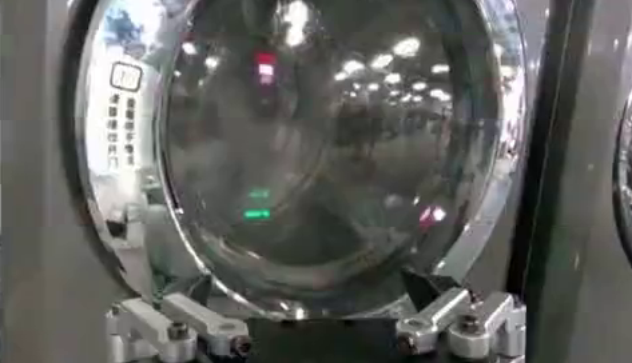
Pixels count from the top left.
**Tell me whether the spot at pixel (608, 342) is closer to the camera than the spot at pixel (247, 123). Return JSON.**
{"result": false}

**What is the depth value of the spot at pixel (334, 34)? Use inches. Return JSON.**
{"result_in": 20.0}

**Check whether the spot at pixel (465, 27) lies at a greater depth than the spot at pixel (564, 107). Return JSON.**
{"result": false}

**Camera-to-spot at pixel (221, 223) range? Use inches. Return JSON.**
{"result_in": 19.9}

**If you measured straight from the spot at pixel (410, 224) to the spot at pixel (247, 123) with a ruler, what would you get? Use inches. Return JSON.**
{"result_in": 10.0}

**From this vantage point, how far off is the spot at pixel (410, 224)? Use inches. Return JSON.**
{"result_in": 23.2}

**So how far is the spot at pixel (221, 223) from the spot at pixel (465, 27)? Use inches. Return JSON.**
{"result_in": 14.5}

